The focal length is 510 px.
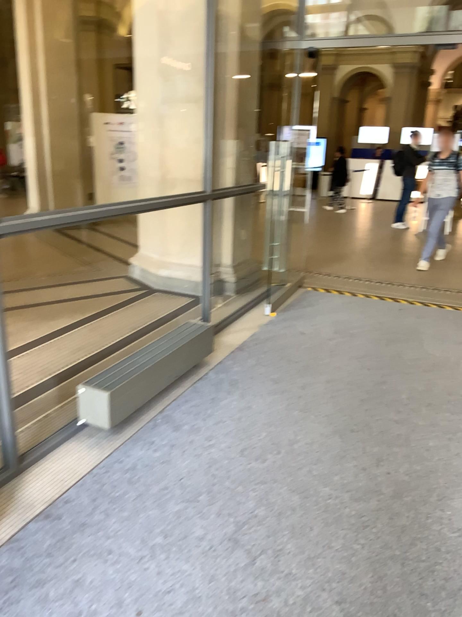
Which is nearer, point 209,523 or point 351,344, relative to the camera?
point 209,523

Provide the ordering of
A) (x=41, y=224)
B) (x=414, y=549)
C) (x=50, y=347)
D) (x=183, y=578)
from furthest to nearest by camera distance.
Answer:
(x=50, y=347) > (x=41, y=224) > (x=414, y=549) > (x=183, y=578)

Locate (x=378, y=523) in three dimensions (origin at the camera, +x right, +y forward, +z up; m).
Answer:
(0.61, 2.16, -0.91)

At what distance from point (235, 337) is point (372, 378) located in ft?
3.92

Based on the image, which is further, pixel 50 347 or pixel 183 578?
pixel 50 347

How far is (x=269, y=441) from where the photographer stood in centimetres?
274

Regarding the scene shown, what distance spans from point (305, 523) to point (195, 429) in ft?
2.91

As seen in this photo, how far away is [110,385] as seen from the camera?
272 cm

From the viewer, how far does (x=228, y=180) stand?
4.65 m

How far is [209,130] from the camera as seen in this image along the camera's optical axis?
372cm

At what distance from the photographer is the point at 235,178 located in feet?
15.5

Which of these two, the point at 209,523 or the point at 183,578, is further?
the point at 209,523

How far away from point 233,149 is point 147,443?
290 centimetres

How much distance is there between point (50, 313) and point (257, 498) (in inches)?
117

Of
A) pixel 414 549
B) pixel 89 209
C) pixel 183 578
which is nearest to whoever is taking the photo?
pixel 183 578

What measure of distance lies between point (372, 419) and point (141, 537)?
1531mm

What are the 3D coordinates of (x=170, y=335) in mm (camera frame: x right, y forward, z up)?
(-400, 3367, -185)

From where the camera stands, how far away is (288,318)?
4.70 meters

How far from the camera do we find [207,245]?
400 cm

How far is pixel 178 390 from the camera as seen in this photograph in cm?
328

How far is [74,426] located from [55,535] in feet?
2.51

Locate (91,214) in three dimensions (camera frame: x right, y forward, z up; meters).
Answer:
(-0.71, 2.59, 0.46)

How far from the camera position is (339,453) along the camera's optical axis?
265 centimetres
